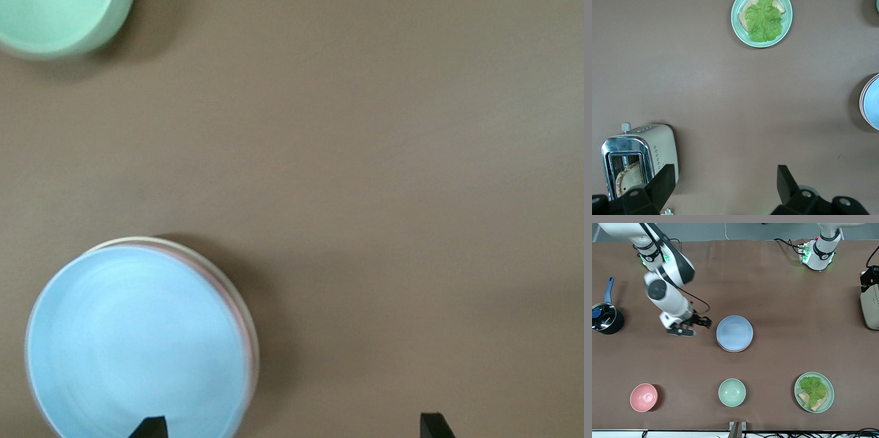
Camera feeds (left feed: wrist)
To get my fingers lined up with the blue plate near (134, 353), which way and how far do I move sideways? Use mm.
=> Left: 146 millimetres
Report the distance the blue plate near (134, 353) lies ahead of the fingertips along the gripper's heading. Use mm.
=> 191 millimetres
